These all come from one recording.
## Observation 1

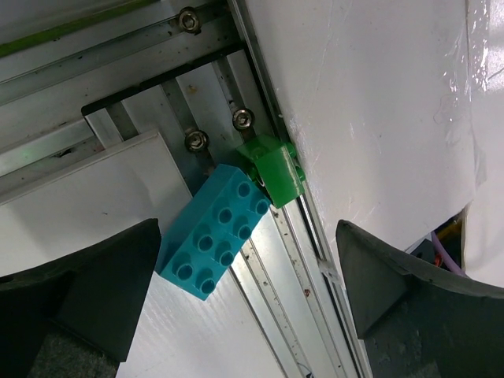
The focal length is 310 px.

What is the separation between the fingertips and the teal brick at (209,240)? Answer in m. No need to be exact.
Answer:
0.02m
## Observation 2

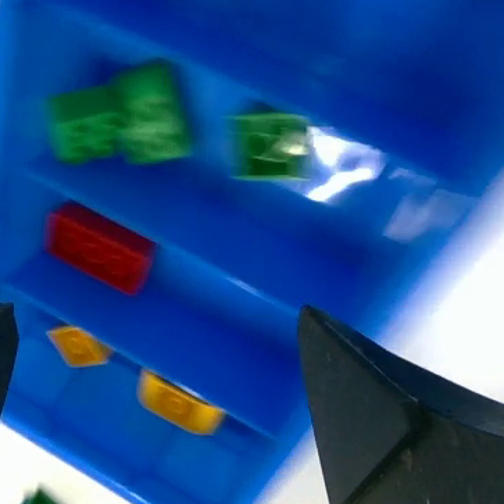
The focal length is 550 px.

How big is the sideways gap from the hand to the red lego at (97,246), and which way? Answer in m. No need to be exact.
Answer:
left 0.04m
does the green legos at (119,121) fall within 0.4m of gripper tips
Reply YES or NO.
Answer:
YES
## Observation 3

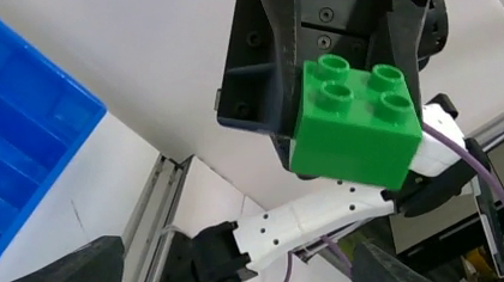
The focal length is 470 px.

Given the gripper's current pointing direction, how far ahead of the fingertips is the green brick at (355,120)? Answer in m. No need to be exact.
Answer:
0.01m
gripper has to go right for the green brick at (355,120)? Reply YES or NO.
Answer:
YES
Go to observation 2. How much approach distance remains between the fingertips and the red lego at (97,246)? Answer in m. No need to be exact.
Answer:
0.13m
